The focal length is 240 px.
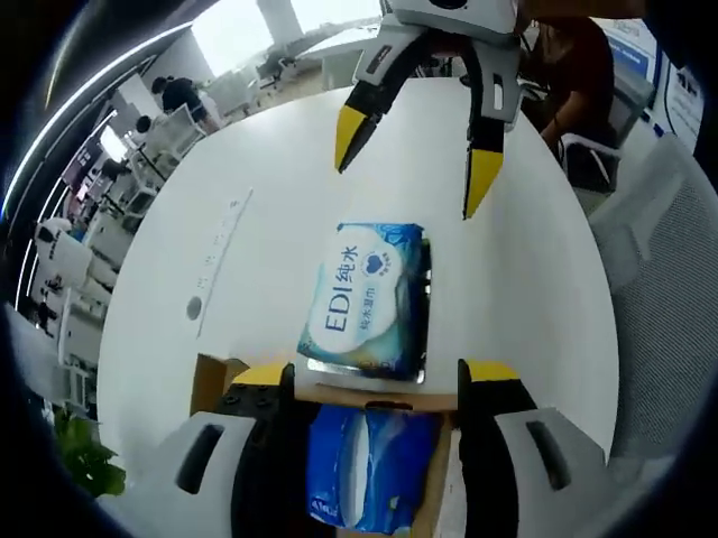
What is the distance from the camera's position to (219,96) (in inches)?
84.07

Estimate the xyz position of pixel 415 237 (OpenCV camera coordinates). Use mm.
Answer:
(45, -22, 228)

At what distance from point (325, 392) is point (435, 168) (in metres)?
0.325

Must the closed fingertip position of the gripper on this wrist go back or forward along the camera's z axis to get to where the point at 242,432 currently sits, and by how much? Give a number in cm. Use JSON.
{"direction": "back", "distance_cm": 7.6}

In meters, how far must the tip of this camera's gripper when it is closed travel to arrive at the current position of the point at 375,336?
0.048

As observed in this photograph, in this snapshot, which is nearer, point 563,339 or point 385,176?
point 563,339

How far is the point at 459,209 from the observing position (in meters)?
0.288

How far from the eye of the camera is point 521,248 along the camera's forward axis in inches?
9.57

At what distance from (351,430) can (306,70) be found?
4.871m

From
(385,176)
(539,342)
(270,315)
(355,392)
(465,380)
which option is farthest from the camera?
(385,176)

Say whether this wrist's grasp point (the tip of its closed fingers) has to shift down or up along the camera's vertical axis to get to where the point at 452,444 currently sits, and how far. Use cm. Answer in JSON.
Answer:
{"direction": "down", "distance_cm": 7.7}

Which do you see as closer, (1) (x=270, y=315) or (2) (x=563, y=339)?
(2) (x=563, y=339)

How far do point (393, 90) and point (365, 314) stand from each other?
6.60 inches

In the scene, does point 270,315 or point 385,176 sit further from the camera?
point 385,176

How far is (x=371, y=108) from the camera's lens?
0.441 feet

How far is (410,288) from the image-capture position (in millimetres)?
201

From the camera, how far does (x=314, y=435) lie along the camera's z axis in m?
0.146

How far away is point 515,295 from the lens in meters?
0.220

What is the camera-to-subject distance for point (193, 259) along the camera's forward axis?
0.360 m

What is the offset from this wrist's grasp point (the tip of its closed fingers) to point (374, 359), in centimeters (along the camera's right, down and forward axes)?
(0.6, 2.7, 4.9)

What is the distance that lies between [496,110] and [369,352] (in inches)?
7.53

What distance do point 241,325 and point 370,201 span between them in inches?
9.64

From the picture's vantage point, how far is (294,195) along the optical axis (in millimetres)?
368

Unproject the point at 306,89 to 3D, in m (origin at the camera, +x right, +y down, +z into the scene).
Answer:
(-0.930, -2.537, 2.788)

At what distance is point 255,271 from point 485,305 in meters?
0.297

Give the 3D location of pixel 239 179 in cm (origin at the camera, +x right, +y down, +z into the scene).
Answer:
(-28.5, -17.5, 44.6)

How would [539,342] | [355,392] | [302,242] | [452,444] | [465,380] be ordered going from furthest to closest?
[302,242]
[539,342]
[355,392]
[452,444]
[465,380]
